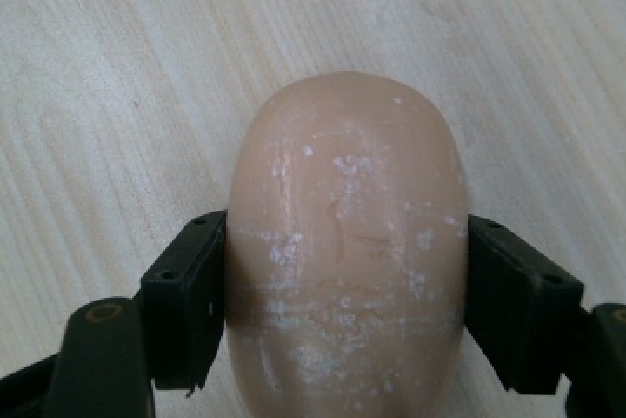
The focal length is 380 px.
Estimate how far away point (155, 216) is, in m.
0.11
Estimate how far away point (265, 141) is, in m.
0.08
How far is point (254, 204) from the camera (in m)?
0.08
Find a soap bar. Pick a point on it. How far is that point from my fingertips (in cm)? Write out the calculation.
Where the fingertips would meet: pixel (333, 230), depth ≈ 11.2 cm
Soap bar: pixel (346, 246), depth ≈ 7.0 cm
Forward = object depth − fingertip depth = 7.0 − 11.2 = -4.2 cm
Right of the fingertips ≈ -0.1 cm
Down from the fingertips ≈ 0.0 cm
Distance = √(forward² + right² + down²) = √((-4.2)² + (-0.1)² + 0.0²) = 4.2 cm
